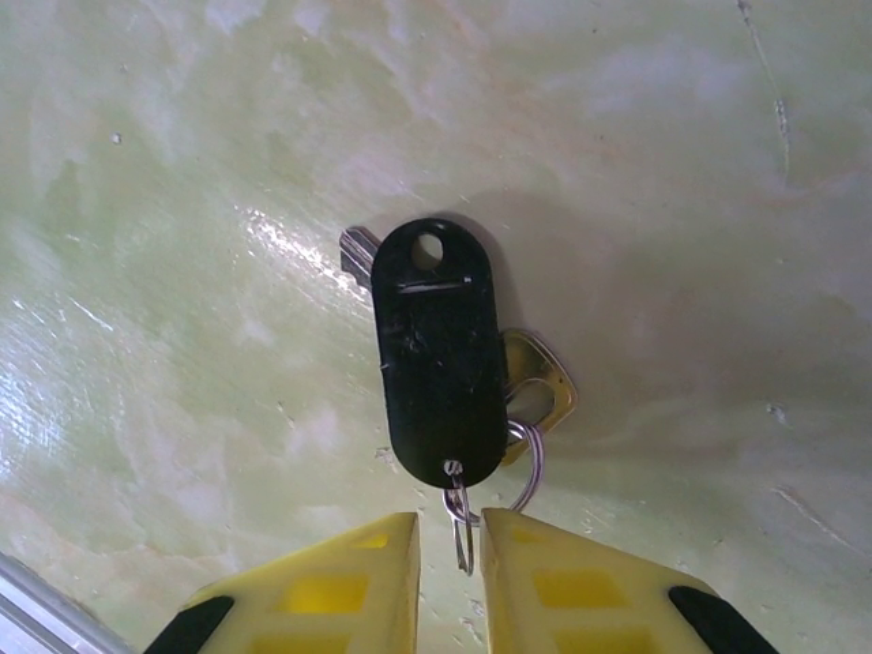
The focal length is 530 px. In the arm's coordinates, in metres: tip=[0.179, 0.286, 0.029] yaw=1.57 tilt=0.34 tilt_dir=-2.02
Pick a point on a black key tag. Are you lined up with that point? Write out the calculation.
Black key tag: at (440, 346)
Going straight down, the gripper lands at: (471, 489)
Error right in the picture ~ -0.004 m
Error up in the picture ~ 0.032 m
Picture right, in the arm's axes = (cos(yaw), sin(yaw)) = (cos(1.57), sin(1.57)) = (0.001, 1.000)
Picture up, in the arm's axes = (-sin(yaw), cos(yaw)) = (-1.000, 0.001)
Move = error right * picture right + error up * picture up = -0.004 * (0.001, 1.000) + 0.032 * (-1.000, 0.001) = (-0.032, -0.004) m
New position = tip + move = (0.179, 0.286) + (-0.032, -0.004) = (0.147, 0.282) m
Length of the move = sqrt((-0.032)**2 + (-0.004)**2) = 0.032 m
Lined up (within 0.02 m)? 0.032 >= 0.02, so no
